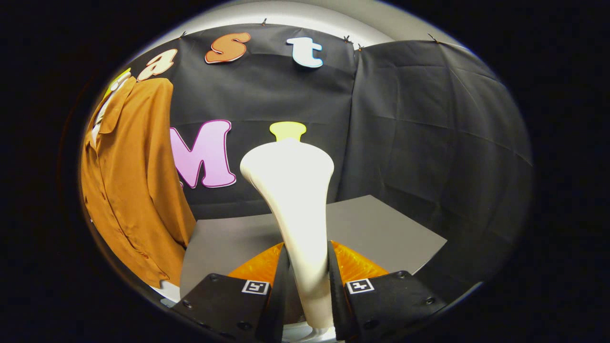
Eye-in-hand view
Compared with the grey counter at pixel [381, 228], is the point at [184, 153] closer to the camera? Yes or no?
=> No
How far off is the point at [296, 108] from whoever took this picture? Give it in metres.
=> 0.651 metres
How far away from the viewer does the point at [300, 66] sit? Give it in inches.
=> 22.0 inches
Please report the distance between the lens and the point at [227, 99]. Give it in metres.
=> 0.495 metres
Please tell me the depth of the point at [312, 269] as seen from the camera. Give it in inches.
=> 4.2 inches
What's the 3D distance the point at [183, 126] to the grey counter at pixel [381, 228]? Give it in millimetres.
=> 779 millimetres
